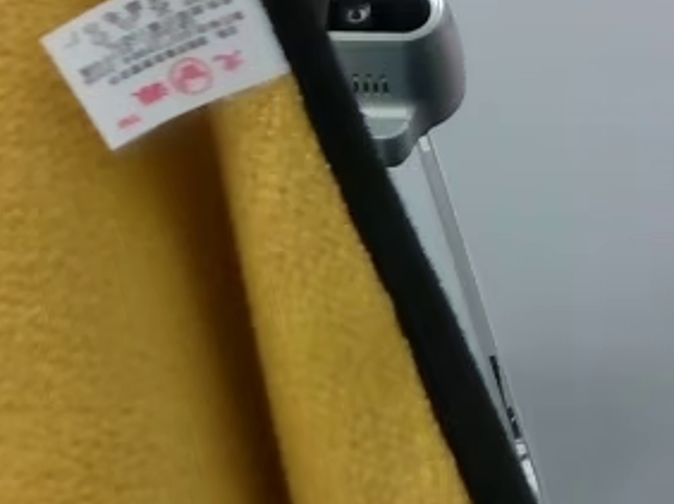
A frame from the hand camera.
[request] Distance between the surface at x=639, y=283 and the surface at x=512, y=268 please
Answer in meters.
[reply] About 0.06 m.
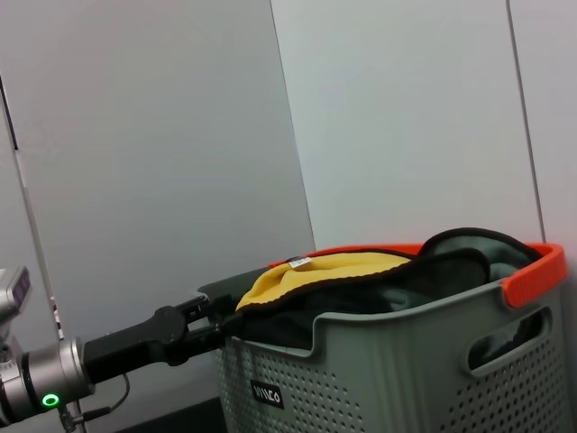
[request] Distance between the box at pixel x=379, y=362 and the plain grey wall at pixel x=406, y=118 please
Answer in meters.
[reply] About 0.37 m.
